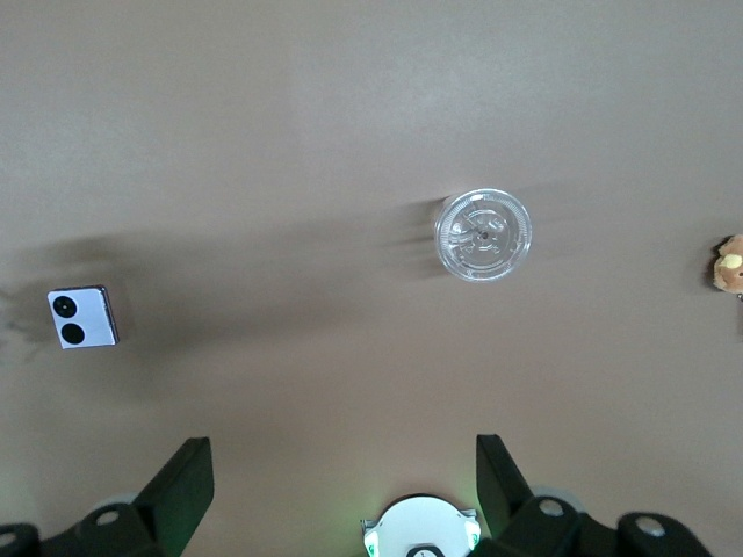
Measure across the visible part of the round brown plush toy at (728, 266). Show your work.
Actual size ~ 6.9 cm
Endpoints: (728, 240), (728, 291)
Size in pixels = 291 - 240 = 51 px
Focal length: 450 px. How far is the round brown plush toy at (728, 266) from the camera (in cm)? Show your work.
Depth = focal length * actual size / size in pixels = 450 * 6.9 / 51 = 60.9 cm
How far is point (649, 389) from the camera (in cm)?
66.3
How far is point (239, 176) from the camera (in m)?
0.58
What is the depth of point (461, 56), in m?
0.54
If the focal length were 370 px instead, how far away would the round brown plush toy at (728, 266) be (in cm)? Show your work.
Depth = focal length * actual size / size in pixels = 370 * 6.9 / 51 = 50.1 cm
